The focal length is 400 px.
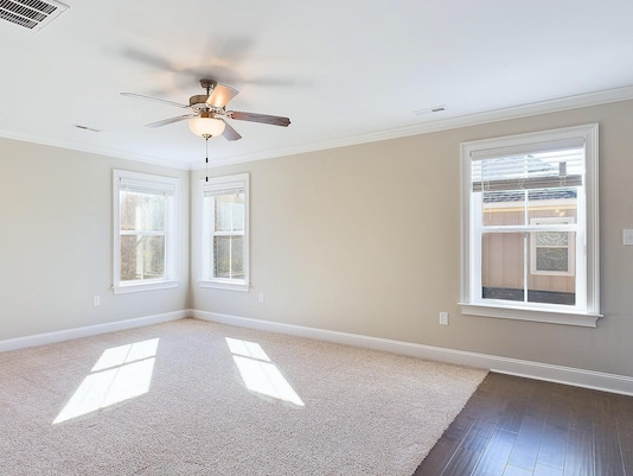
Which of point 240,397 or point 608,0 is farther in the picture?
point 240,397

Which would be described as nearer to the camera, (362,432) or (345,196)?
(362,432)

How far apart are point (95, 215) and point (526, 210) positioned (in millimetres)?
4940

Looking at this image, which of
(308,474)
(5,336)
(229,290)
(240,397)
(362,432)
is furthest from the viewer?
(229,290)

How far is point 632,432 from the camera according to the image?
2.70 m

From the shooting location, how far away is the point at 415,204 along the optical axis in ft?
14.2

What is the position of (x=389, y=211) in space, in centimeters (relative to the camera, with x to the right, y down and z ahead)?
(79, -29, 449)

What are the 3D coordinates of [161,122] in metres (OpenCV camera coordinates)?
(-1.21, -0.89, 3.06)

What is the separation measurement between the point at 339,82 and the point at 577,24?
149 centimetres

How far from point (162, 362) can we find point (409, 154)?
10.9ft

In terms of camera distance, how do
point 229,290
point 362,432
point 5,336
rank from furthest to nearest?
point 229,290 → point 5,336 → point 362,432

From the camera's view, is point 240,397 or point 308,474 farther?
point 240,397

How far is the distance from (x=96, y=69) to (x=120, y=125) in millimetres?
1422

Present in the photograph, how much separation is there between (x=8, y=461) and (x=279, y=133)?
11.9 ft

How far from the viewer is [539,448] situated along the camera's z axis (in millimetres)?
2491

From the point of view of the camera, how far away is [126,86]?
3.08 meters

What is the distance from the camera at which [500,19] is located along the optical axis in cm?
231

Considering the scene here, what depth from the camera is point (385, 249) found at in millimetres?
4521

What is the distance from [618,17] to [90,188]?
17.3ft

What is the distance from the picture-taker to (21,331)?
4344 millimetres

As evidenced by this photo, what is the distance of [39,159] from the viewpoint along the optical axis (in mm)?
4508

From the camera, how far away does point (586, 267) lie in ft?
11.6

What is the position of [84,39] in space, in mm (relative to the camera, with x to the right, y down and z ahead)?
(-1405, -1198, 2364)
